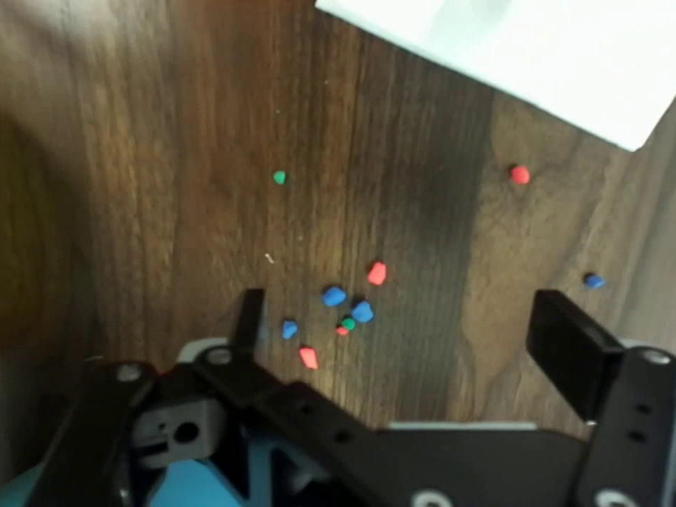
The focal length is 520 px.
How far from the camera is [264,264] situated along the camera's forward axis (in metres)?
0.19

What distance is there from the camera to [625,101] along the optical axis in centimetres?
18.1

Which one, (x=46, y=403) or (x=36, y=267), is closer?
(x=36, y=267)

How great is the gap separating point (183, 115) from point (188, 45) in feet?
0.07

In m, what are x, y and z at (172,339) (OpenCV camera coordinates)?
(-0.064, 0.034, 0.196)

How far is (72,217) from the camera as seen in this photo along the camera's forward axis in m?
0.17

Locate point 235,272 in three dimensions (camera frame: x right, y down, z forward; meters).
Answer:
(-0.038, 0.007, 0.189)

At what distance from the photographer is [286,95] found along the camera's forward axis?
16.6 centimetres

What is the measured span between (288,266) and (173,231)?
0.142 ft

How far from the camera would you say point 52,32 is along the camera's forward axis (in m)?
0.15

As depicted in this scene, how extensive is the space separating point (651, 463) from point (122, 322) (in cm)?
16.9

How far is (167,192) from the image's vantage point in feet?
0.57

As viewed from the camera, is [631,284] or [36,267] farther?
[631,284]

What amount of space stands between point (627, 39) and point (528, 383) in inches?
5.37

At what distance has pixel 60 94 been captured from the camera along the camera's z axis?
156 millimetres

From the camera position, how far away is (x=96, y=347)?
0.635 feet

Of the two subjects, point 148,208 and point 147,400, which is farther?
point 148,208
